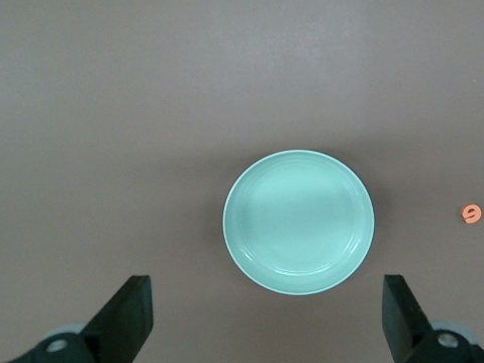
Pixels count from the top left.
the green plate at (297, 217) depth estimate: 20.9 in
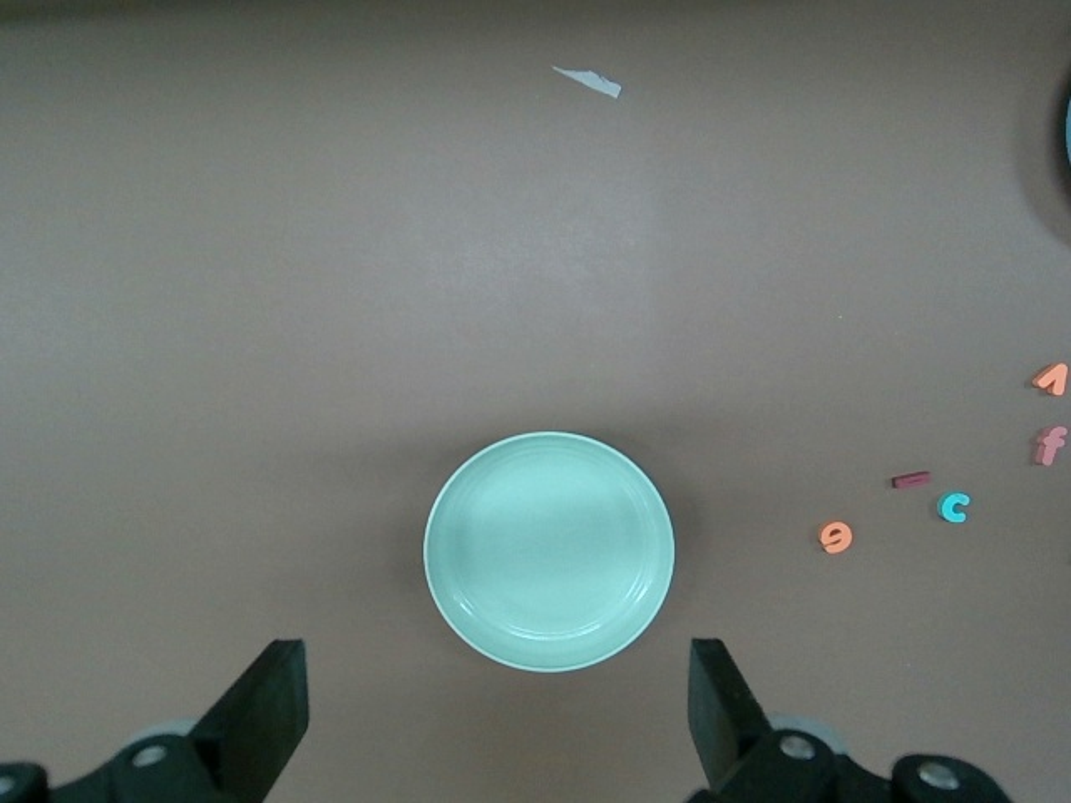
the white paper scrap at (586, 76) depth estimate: 19.3 in
